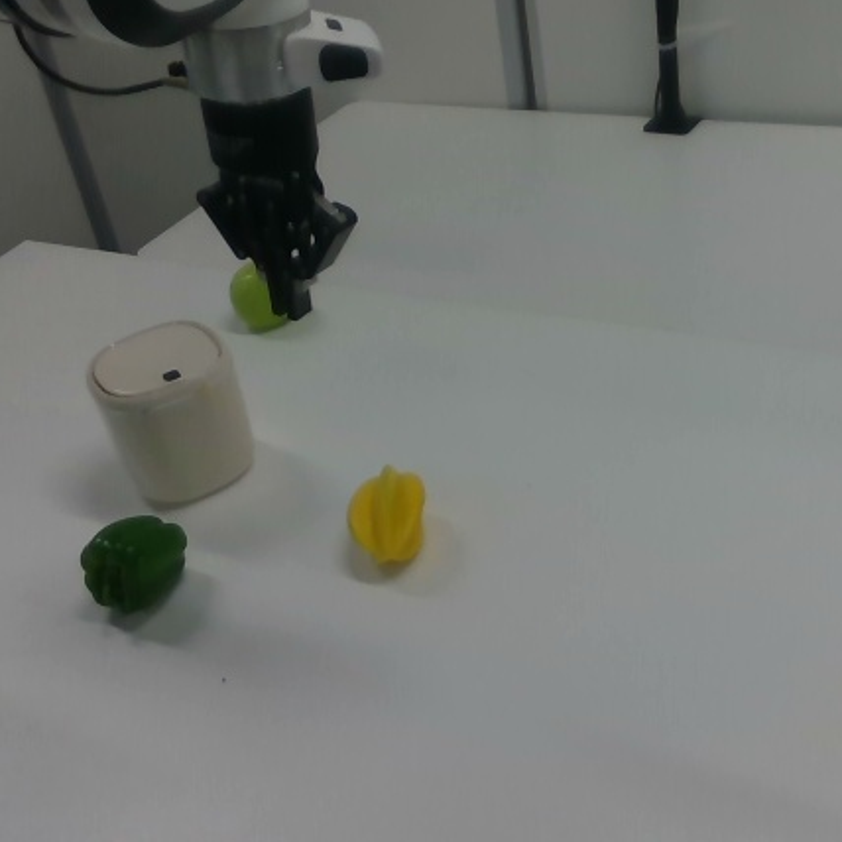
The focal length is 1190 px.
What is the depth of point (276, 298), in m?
0.899
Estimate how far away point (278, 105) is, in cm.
80.2
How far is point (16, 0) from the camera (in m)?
0.699
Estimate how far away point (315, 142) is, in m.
0.834
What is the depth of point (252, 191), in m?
0.850
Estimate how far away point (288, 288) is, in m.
0.882
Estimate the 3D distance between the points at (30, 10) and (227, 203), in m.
0.213
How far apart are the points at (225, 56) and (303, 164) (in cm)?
9.4
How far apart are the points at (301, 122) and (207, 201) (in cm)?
11.6
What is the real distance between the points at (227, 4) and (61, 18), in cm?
9.5
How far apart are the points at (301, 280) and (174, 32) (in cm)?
23.2
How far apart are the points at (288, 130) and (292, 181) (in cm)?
3.9
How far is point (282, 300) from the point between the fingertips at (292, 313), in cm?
1.3
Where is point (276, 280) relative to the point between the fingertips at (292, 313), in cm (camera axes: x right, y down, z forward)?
-0.9, -2.4, -1.8
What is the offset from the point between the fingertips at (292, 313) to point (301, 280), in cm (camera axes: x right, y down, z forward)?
1.2, -2.3, -3.0
